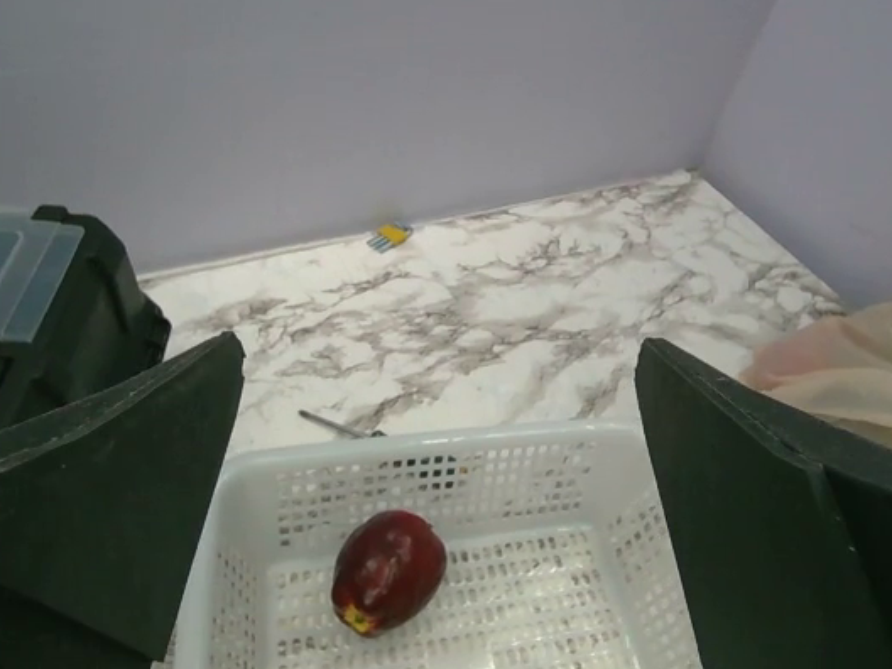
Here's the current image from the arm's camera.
If this image were a map with north pointing up, which of the red fruit at (389,571) or the thin metal pin would lie further north? Return JSON. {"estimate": "the thin metal pin"}
Would the thin metal pin have a bigger row number than the red fruit at (389,571) in an image array where row 0 is the top? Return JSON. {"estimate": "no"}
If a marble started at the bag at (875,369) and rolled straight toward the left edge of the photo, would it cross the photo's centre line? Return JSON. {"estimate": "yes"}
